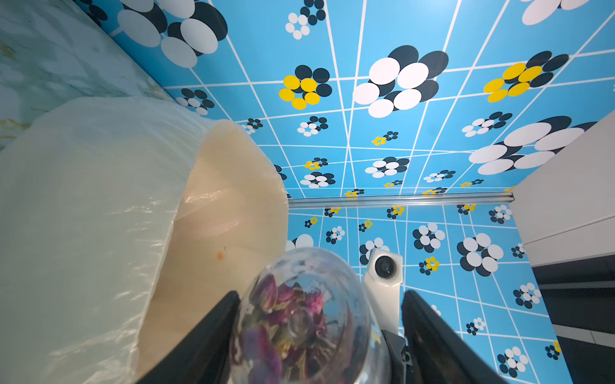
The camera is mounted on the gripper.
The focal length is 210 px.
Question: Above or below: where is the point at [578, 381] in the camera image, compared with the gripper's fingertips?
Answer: Below

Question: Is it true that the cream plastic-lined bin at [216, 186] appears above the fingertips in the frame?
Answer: Yes

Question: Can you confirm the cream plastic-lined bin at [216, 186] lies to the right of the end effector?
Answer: No

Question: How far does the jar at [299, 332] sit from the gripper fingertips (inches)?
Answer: 0.9 in

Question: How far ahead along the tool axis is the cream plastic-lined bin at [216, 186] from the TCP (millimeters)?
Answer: 171 mm

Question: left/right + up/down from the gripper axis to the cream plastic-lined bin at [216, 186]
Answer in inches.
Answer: 4.9 in left; 1.4 in down

